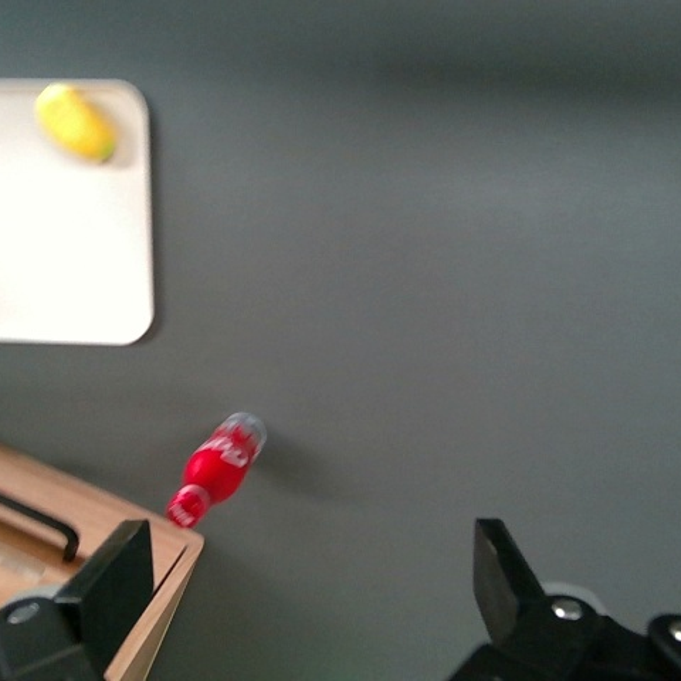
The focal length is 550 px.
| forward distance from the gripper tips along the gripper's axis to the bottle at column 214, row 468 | 32.5 cm |
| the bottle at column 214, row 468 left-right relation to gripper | Left |
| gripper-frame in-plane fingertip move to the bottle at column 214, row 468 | Left: 10.6 cm, down: 10.4 cm |
